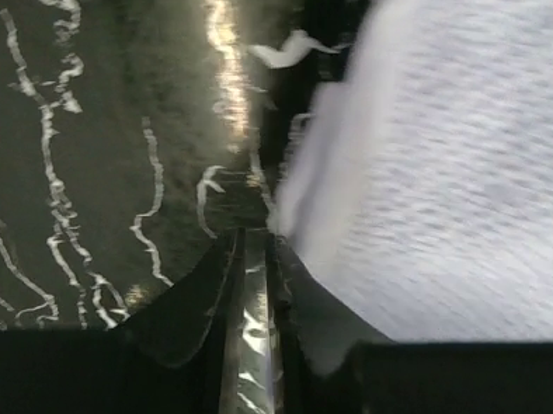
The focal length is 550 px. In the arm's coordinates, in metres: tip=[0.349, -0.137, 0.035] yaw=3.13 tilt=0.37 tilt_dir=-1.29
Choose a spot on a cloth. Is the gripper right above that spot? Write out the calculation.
Cloth: pixel (498, 184)
Where the gripper would land: (264, 199)
Error right in the image ≈ 0.063 m
Error up in the image ≈ 0.021 m
Image right, in the arm's axes = (cos(yaw), sin(yaw)) = (cos(3.13), sin(3.13)) = (-1.000, 0.012)
Image up, in the arm's axes = (-sin(yaw), cos(yaw)) = (-0.012, -1.000)
Move = error right × image right + error up × image up = 0.063 × (-1.000, 0.012) + 0.021 × (-0.012, -1.000) = (-0.063, -0.020) m
Goal = tip + move = (0.349, -0.137) + (-0.063, -0.020) = (0.286, -0.157) m
Distance to move = √((-0.063)² + (-0.020)²) = 0.066 m
Lined up (within 0.02 m)? 0.066 ≥ 0.02, so no
